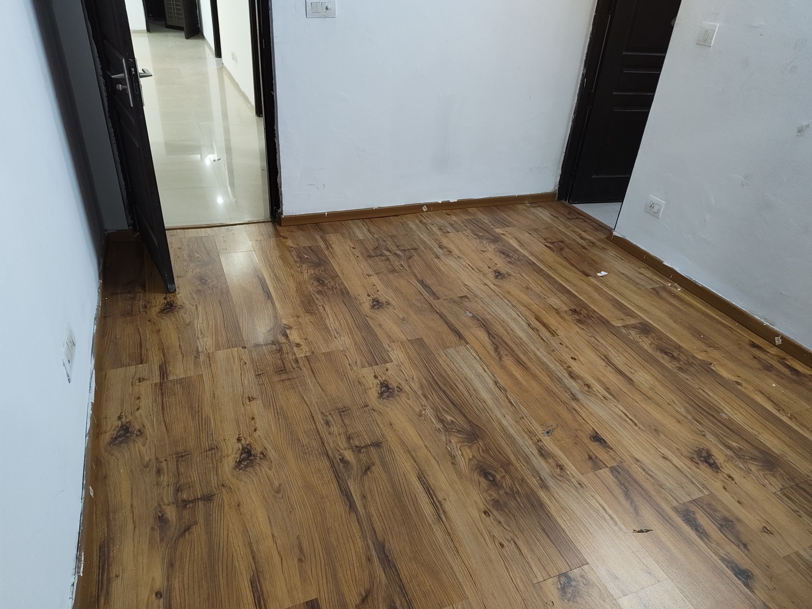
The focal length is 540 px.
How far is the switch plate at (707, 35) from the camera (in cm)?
268.3
